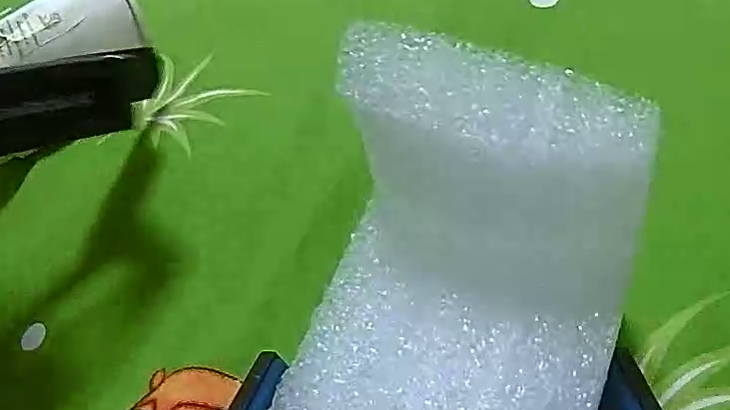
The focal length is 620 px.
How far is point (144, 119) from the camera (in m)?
0.20
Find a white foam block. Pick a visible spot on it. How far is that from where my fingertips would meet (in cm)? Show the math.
Where the fingertips would meet: at (449, 383), depth ~ 12.9 cm
White foam block: at (470, 324), depth ~ 9.7 cm
Ahead = object depth - fingertip depth = 9.7 - 12.9 = -3.2 cm
Right of the fingertips ~ 0.3 cm
Down from the fingertips ~ -1.9 cm
Total distance = sqrt(ahead**2 + right**2 + down**2) = sqrt((-3.2)**2 + 0.3**2 + (-1.9)**2) = 3.7 cm
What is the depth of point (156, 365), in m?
0.14
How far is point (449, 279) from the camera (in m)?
0.10
